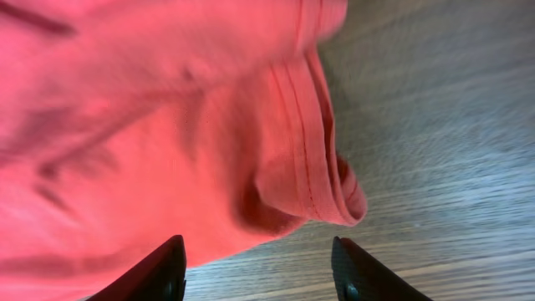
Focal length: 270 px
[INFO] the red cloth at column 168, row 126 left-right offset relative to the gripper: 0.047 m left
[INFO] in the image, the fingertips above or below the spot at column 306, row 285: above
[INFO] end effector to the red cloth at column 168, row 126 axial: 0.052 m
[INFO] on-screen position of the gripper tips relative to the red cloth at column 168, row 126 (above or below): below
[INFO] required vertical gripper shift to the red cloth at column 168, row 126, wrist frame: 0.027 m up
